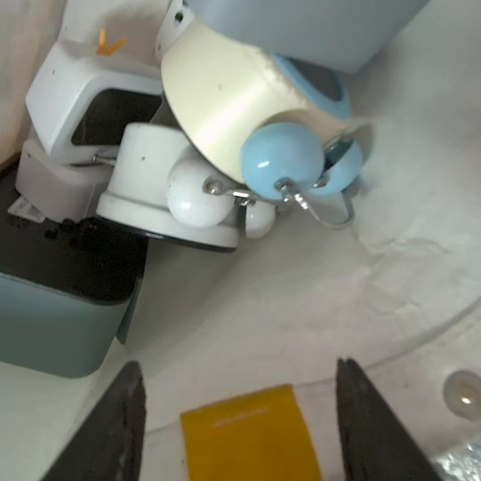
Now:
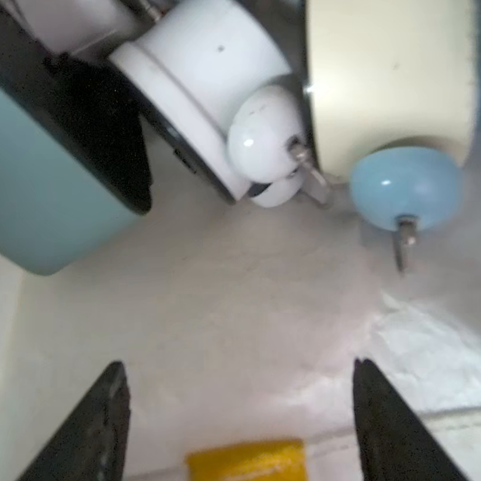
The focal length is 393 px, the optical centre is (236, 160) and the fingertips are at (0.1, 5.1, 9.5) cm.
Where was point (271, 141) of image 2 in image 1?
[192, 193]
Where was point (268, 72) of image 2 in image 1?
[177, 153]
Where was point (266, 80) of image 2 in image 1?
[177, 159]
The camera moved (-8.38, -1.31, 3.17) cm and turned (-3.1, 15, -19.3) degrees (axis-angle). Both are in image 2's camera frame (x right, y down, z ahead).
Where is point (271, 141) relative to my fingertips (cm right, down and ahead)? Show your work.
In image 1: (192, 193)
Lens distortion: small
Without the rotation = (192, 193) rotated by (3.1, -15, 19.3) degrees = (79, 138)
Disparity in x = 79 − 271 = -192 px
Pixels from centre = 79 − 236 = -157 px
Depth = (focal length × move right − pixels from centre × move ahead) / disparity = (393 × (-8.38) − (-157) × 3.17) / (-192) = (-3293.34 − (-497.69)) / (-192) = -2795.65 / (-192) = 14.6 cm
Right of the camera = (x − centre x) × depth / focal length = (271 − 236) × 14.6 / 393 = 1.3 cm
Down from the camera = (y − centre y) × depth / focal length = (141 − 160) × 14.6 / 393 = -0.7 cm
From the fingertips = (right, down, depth) − fingertips = (1.3, -0.7, 14.6) − (0.1, 5.1, 9.5) = (1.2, -5.8, 5.1) cm
Would the fingertips close on that exact spot? no
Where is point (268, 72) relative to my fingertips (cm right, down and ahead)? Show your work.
In image 1: (177, 153)
Lens distortion: small
Without the rotation = (177, 153) rotated by (3.1, -15, 19.3) degrees = (76, 92)
Disparity in x = 76 − 268 = -192 px
Pixels from centre = 76 − 236 = -160 px
Depth = (focal length × move right − pixels from centre × move ahead) / disparity = (393 × (-8.38) − (-160) × 3.17) / (-192) = (-3293.34 − (-507.2)) / (-192) = -2786.14 / (-192) = 14.5 cm
Right of the camera ≈ 1.2 cm
Down from the camera ≈ -3.0 cm
From the fingertips = (right, down, depth) − fingertips = (1.2, -3.0, 14.5) − (0.1, 5.1, 9.5) = (1.1, -8.1, 5.0) cm
Would the fingertips close on that exact spot? no
